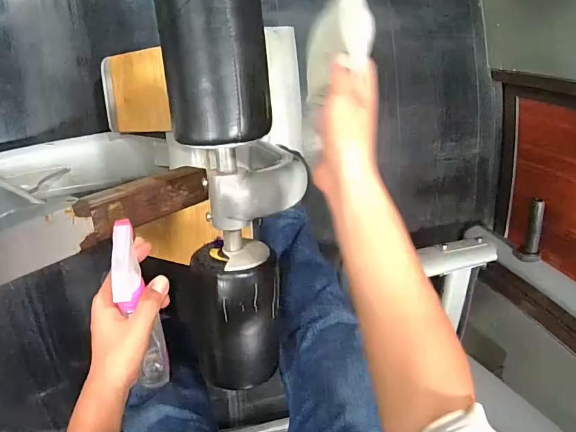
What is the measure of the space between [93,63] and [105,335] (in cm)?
66.9

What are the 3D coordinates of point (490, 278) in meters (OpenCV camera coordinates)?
(0.730, 0.197, 1.359)

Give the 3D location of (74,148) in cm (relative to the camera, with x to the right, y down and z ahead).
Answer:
(-42.5, -14.3, 77.0)

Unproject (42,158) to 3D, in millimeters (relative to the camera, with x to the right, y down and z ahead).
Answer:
(-494, -127, 756)

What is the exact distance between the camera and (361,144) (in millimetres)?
359

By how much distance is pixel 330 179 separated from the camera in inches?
14.63

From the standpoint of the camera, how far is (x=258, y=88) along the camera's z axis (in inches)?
17.98

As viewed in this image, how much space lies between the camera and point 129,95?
0.746 m

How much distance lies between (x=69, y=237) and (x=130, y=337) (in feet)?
0.550

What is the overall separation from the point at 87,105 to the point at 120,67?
16.1 centimetres

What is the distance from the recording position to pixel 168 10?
16.33 inches

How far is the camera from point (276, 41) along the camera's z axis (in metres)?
0.820

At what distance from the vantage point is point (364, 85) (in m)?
0.384

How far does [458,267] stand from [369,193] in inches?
34.73

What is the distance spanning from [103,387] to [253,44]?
15.21 inches

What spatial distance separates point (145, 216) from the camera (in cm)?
53.6

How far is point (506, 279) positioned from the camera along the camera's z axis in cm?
123.9
